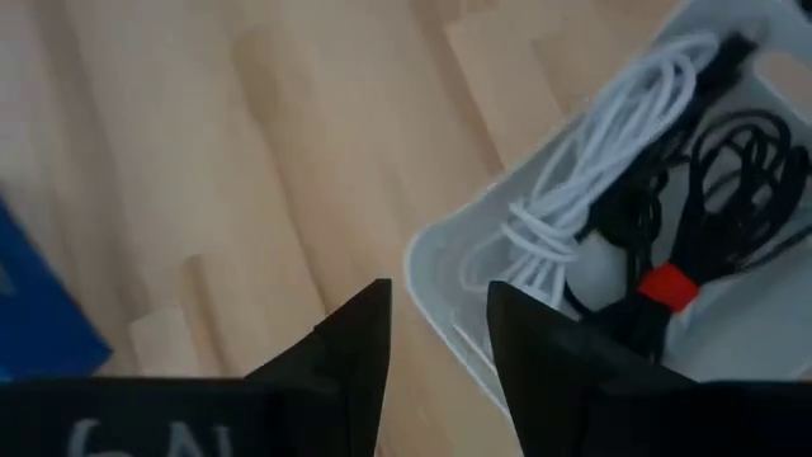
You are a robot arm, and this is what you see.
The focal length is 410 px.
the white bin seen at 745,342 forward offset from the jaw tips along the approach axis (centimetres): 8
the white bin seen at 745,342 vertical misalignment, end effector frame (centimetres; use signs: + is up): -7
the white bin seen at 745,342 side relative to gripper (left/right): right
